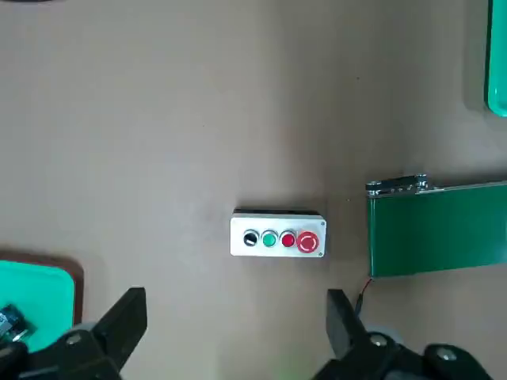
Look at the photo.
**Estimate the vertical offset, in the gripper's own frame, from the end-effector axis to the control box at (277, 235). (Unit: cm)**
It's 7.1 centimetres down in the gripper's frame.

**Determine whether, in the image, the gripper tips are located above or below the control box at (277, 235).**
In the image, the gripper tips are below the control box at (277, 235).

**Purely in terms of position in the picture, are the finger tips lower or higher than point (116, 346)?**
In the picture, the finger tips appear higher than point (116, 346).

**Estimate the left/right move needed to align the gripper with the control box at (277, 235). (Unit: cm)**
4.2 centimetres right, approximately.

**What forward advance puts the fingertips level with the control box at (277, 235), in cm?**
Something like 38.4 centimetres.

